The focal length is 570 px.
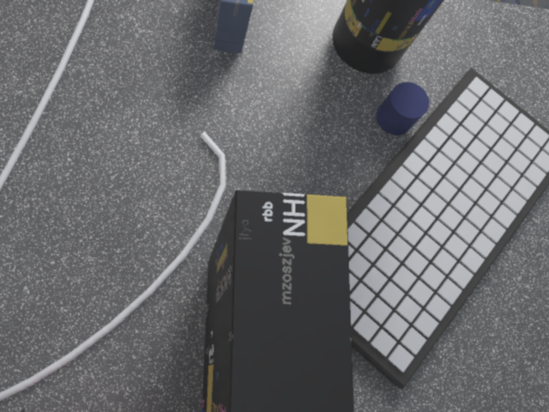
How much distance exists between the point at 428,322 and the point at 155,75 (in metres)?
0.34

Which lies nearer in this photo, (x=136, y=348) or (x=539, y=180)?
(x=136, y=348)

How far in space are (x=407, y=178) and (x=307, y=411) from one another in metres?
0.30

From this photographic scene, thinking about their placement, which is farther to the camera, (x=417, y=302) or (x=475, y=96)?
(x=475, y=96)

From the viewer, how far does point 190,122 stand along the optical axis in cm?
52.9

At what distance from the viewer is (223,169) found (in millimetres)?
516

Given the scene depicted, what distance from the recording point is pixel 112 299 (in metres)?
0.47

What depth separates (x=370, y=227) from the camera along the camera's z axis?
20.22 inches

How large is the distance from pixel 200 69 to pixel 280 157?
11.8cm

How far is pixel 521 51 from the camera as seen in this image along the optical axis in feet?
2.05

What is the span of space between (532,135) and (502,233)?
11.2cm

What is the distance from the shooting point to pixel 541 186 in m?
0.56

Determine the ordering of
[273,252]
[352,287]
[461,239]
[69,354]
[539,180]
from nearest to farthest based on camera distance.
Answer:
1. [273,252]
2. [69,354]
3. [352,287]
4. [461,239]
5. [539,180]

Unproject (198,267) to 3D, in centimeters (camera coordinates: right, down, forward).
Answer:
(-6.6, 5.4, 49.1)

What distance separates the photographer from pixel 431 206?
53.1 cm

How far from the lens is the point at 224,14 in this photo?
1.645ft

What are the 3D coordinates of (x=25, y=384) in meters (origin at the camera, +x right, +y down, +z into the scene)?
(-0.195, 0.140, 0.433)
